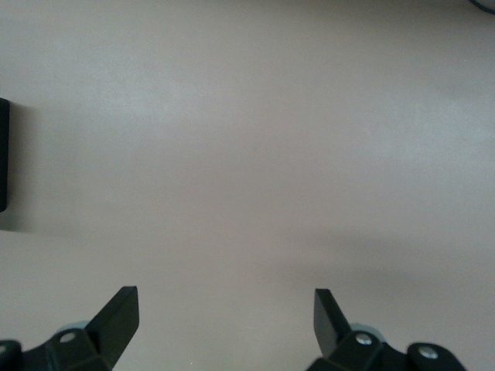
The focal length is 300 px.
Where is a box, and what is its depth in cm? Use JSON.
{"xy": [4, 154], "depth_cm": 57.1}
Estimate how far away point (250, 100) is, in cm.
56.8
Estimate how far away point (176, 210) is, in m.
0.594
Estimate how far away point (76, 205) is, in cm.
59.5
